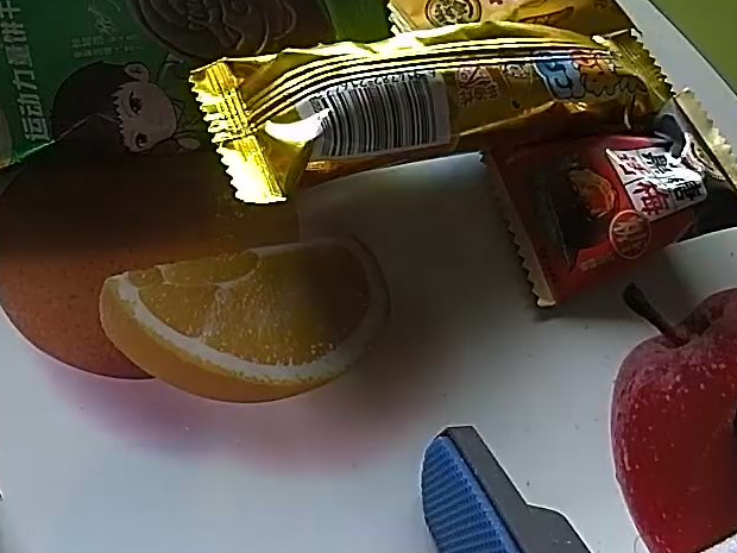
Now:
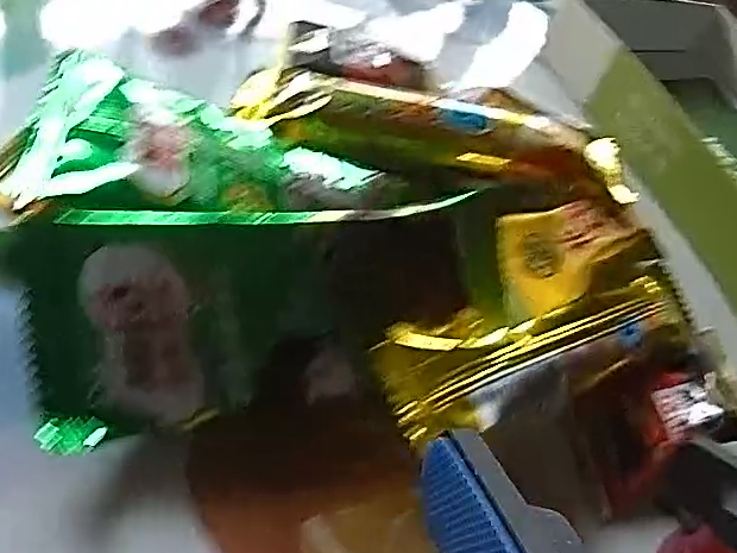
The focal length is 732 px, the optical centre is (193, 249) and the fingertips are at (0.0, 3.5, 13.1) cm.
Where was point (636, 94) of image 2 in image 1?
out of view
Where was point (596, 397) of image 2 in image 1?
[528, 157]
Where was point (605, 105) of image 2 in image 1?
out of view
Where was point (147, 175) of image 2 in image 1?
out of view
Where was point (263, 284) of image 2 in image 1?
[62, 13]
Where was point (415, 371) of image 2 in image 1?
[237, 87]
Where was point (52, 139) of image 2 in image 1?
out of view
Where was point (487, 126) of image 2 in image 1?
out of view
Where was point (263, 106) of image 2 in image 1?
out of view
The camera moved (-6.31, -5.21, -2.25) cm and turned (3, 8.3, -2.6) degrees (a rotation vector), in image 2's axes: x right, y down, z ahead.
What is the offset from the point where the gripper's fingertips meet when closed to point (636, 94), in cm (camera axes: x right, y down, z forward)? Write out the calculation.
In image 1: out of view, so can't triangulate
Depth ≈ 26.7 cm
Right of the camera ≈ 19.0 cm
Down from the camera ≈ -6.6 cm
From the fingertips = (right, down, depth) - fingertips = (19.0, -6.6, 26.7) - (0.0, 3.5, 13.1) = (19.0, -10.1, 13.6) cm
If I closed now, would that point be between the fingertips? no
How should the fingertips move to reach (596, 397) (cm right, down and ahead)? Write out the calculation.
In image 1: (528, 157)
Lens distortion: too large to triangulate
Depth ≈ 18.4 cm
Right of the camera ≈ 11.6 cm
Down from the camera ≈ 4.2 cm
From the fingertips = (right, down, depth) - fingertips = (11.6, 4.2, 18.4) - (0.0, 3.5, 13.1) = (11.6, 0.7, 5.3) cm
If I closed now, would that point be between the fingertips? no
